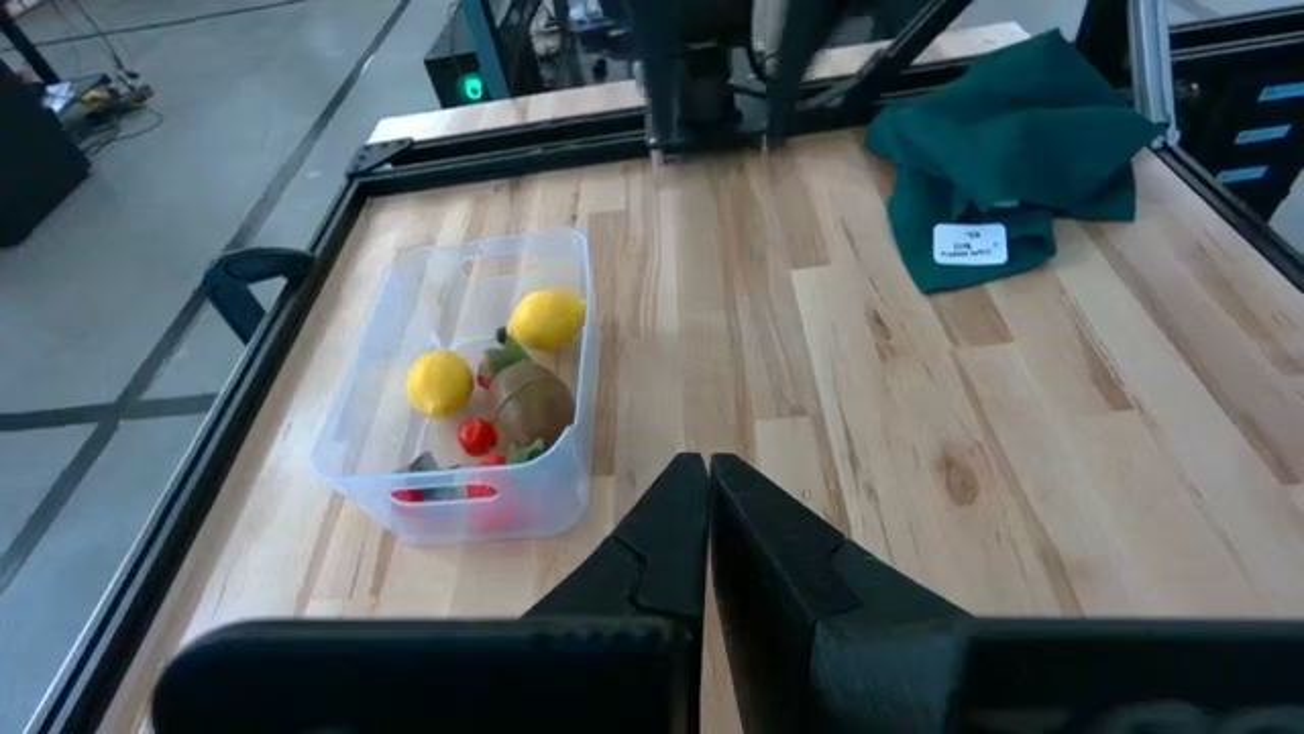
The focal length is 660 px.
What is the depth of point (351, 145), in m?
2.66
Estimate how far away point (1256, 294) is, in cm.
41.9
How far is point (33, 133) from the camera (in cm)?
261.0
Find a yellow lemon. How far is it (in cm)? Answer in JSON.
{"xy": [545, 325], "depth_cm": 44.3}
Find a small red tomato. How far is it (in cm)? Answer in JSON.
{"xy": [477, 437], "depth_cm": 40.4}
